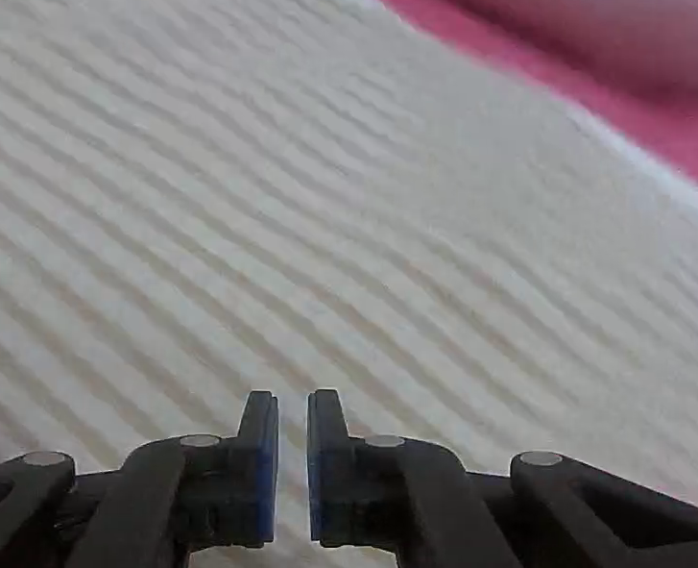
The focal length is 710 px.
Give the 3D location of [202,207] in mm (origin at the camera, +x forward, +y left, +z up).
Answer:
(261, 54, 28)

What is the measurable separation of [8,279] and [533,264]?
0.210 m

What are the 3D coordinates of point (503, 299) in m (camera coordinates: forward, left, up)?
(0.291, -0.063, -0.007)

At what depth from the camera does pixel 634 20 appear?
37.2 cm

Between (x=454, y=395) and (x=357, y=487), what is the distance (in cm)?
17.4

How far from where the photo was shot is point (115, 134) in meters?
0.268

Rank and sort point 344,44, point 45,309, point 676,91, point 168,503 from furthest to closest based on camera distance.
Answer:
point 676,91
point 344,44
point 45,309
point 168,503

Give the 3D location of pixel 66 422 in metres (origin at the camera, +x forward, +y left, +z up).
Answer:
(0.226, 0.094, -0.047)

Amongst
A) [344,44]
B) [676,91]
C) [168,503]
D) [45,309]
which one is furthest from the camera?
[676,91]

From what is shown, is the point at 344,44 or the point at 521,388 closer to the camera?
the point at 521,388

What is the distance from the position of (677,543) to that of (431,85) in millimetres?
297

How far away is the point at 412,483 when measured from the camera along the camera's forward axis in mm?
87

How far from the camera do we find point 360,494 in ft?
0.308

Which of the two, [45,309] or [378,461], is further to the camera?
[45,309]

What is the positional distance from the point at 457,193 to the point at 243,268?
0.339 ft

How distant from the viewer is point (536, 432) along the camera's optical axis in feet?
0.859

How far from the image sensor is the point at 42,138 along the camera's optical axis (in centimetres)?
25.7

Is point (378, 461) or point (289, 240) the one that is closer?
point (378, 461)

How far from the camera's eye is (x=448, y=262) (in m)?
0.291

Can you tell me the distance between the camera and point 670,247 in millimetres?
331

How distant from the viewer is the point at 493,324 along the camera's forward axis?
284mm

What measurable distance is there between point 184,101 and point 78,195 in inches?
2.63

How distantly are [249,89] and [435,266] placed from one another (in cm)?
10.9
